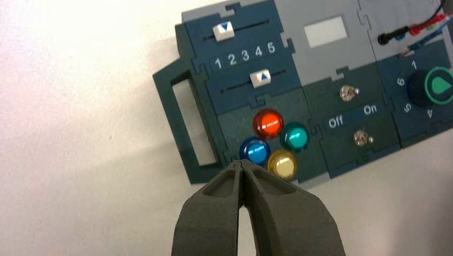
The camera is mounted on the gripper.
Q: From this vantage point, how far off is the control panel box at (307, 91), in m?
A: Around 0.254 m
